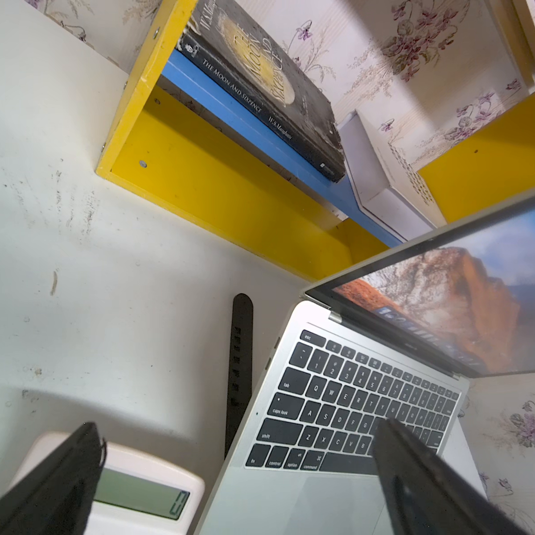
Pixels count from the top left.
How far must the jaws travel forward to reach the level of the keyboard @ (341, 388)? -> 11.0 centimetres
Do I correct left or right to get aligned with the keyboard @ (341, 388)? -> right
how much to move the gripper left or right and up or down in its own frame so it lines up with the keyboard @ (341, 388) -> right by 8.0 centimetres, down by 10.4 centimetres
